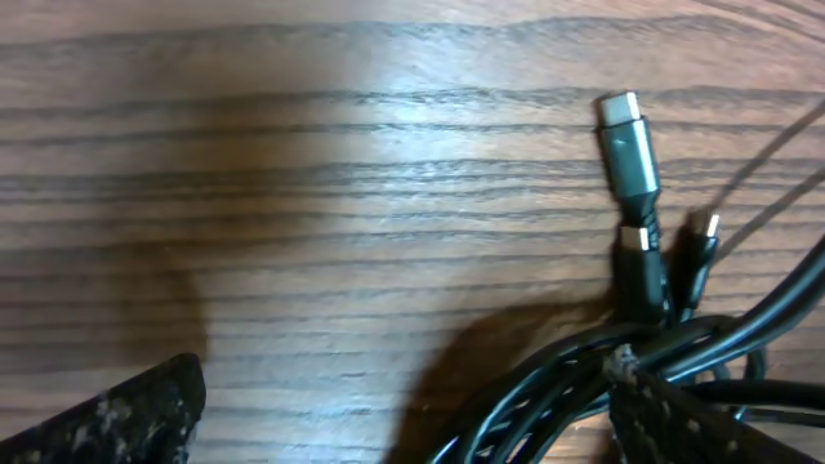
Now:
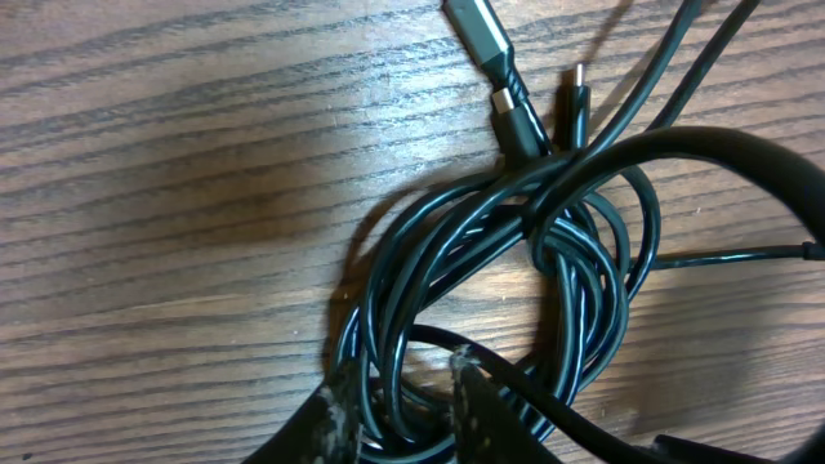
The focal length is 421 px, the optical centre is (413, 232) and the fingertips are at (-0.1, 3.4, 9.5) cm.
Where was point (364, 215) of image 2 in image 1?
[458, 328]
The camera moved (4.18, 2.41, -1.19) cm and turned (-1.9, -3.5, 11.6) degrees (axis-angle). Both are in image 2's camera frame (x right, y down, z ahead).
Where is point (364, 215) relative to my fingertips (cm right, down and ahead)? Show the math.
In image 1: (458, 328)
Lens distortion: small
With the camera's turn undone = (458, 328) rotated by (1.9, 3.5, -11.6) degrees = (501, 301)
Shift in x = 501 - 364 = 137 px
Pixels from centre = 501 - 413 = 88 px
Depth = (focal length × move right - pixels from centre × move ahead) / shift = (421 × 4.18 - 88 × (-1.19)) / 137 = (1759.78 - (-104.72)) / 137 = 1864.5 / 137 = 13.6 cm
Right of the camera = (x - centre x) × depth / focal length = (364 - 413) × 13.6 / 421 = -1.6 cm
Down from the camera = (y - centre y) × depth / focal length = (215 - 232) × 13.6 / 421 = -0.5 cm
Offset = (right, down, depth) - fingertips = (-1.6, -0.5, 13.6) - (-0.1, 3.4, 9.5) = (-1.5, -3.9, 4.1) cm
Between the fingers? no
